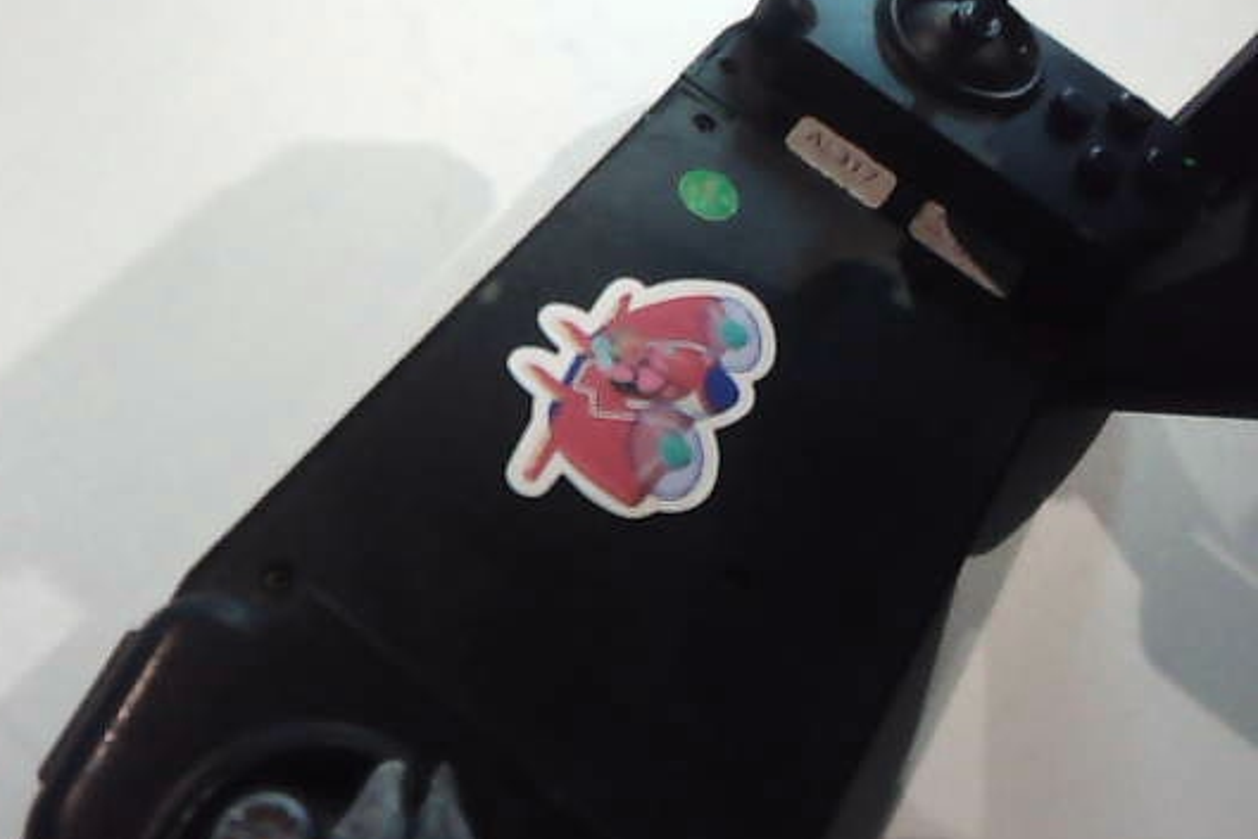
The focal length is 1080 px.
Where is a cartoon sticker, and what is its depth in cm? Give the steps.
Position in the image: (652, 369)
Edge pixels: (532, 395), (751, 401)
Span in pixels = √((751 - 532)² + (401 - 395)²) = 219 px
Actual span ≈ 3.3 cm
Distance = focal length × actual span / span in pixels = 1080 × 3.3 / 219 = 16.3 cm
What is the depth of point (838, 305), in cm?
17.0
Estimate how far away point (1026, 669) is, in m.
0.189
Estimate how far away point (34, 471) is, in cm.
15.5
